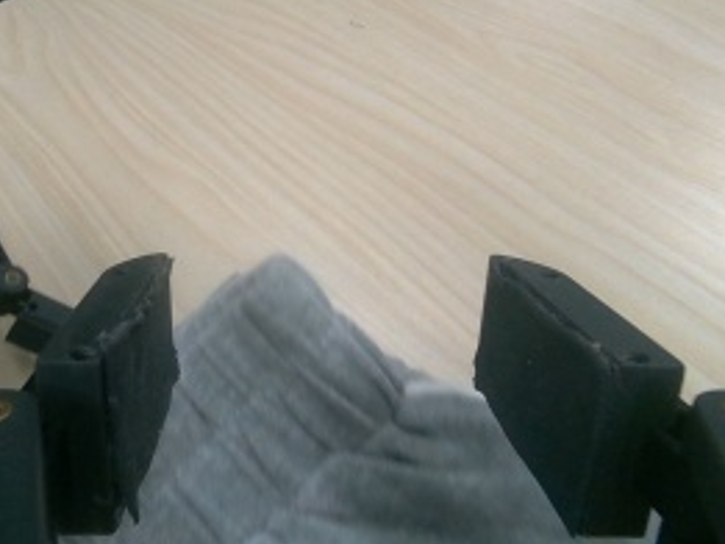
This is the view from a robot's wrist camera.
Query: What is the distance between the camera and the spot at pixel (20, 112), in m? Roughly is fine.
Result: It's roughly 0.28 metres from the lens.
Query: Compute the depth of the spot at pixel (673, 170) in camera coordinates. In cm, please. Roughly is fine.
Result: 25 centimetres.
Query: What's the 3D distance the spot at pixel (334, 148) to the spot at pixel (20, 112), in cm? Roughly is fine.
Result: Best guess: 17 centimetres.
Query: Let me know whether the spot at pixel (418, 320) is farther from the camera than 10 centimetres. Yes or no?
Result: Yes.
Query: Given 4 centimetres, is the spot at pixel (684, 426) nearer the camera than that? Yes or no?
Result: No.
